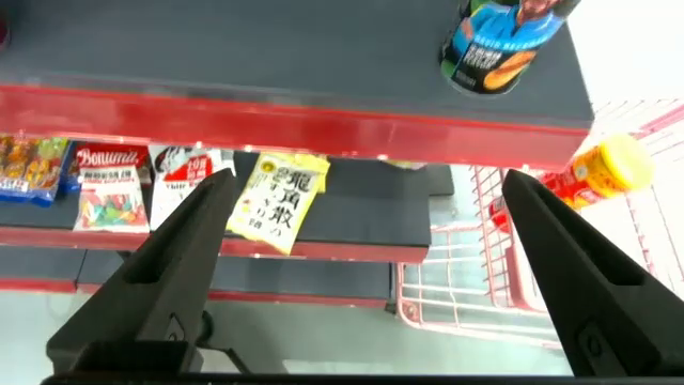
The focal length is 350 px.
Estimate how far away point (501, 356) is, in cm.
108.8
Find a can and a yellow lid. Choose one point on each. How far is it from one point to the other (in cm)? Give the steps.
Can: at (507, 27), depth ≈ 21.2 cm
Yellow lid: at (627, 160), depth ≈ 39.7 cm
Offset in the image plane ≈ 23.5 cm
Depth offset = 39.7 - 21.2 = 18.5 cm
Distance = √(offset in the image plane² + depth offset²) = √(23.5² + 18.5²) = 29.9 cm
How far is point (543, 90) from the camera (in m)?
0.27
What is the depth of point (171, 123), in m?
0.26
